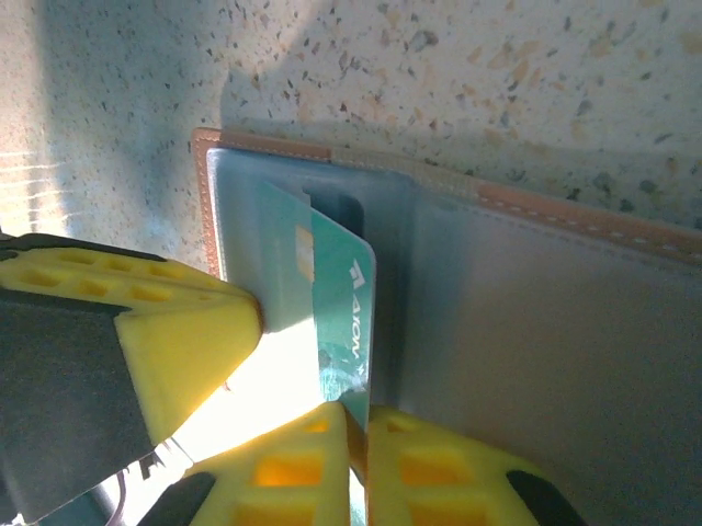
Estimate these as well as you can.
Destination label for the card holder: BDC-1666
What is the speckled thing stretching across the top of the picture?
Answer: A speckled stone-like surface
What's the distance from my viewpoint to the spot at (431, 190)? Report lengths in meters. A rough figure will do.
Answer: 0.08 m
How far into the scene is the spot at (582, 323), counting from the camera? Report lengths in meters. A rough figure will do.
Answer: 0.07 m
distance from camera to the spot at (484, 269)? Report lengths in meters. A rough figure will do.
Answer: 0.08 m
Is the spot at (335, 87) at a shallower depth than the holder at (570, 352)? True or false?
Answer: False
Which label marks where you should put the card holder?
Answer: BDC-1666
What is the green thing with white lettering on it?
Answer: It is a plastic card, tucked partly into a clear pocket.
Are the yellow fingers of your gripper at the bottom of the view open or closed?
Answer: Closed, or nearly so
